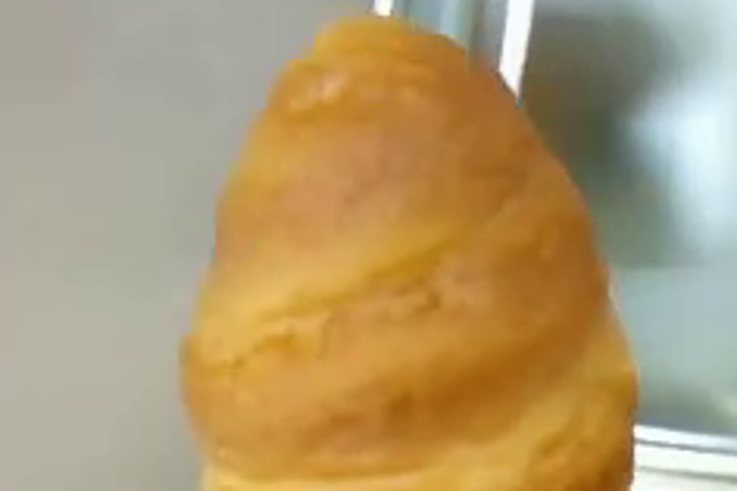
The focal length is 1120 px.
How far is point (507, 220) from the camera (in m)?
0.101
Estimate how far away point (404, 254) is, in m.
0.098
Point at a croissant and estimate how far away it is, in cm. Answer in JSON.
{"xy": [413, 426], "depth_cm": 9.9}
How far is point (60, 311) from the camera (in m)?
0.277
